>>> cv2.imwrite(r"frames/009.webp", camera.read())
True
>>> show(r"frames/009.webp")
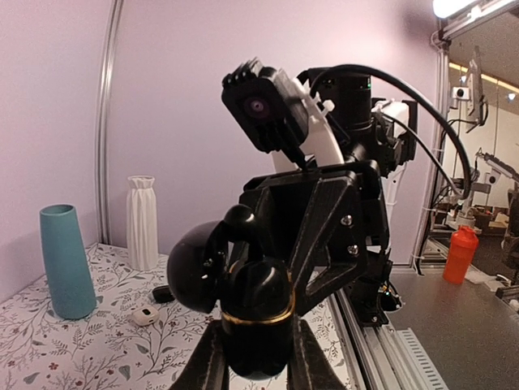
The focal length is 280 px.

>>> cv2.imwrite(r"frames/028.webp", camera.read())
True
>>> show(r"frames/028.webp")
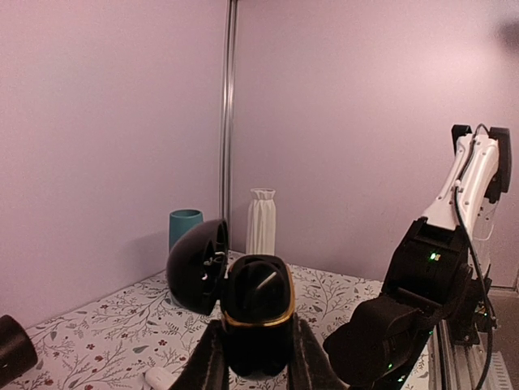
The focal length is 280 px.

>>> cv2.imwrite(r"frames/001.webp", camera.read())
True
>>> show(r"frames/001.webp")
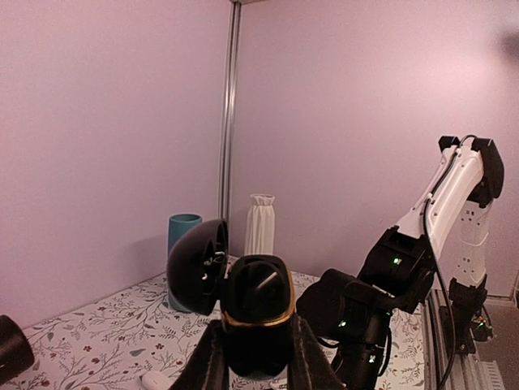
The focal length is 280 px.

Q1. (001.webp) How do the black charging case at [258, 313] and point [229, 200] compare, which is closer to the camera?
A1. black charging case at [258, 313]

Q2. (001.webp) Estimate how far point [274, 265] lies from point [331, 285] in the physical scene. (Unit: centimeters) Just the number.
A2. 21

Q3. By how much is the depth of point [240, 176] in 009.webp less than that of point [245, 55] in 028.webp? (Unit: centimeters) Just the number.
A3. 12

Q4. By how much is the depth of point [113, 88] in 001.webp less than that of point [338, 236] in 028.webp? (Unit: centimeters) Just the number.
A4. 27

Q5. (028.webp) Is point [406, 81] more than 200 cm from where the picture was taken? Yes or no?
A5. no

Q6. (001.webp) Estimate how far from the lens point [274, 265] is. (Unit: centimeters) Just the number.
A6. 8

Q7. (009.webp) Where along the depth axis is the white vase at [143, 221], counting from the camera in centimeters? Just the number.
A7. 64

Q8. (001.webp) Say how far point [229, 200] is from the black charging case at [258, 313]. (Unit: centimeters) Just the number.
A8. 93

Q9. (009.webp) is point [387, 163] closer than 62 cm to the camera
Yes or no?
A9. yes

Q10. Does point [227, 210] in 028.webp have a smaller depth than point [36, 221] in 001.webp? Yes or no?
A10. no

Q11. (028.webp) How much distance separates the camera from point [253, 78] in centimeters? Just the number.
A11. 89

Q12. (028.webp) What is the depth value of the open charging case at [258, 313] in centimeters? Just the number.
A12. 7

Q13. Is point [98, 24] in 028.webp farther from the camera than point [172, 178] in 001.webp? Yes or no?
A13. no

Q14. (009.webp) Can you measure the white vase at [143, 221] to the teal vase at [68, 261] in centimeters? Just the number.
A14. 25

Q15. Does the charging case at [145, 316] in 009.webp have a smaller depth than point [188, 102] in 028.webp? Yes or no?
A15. yes

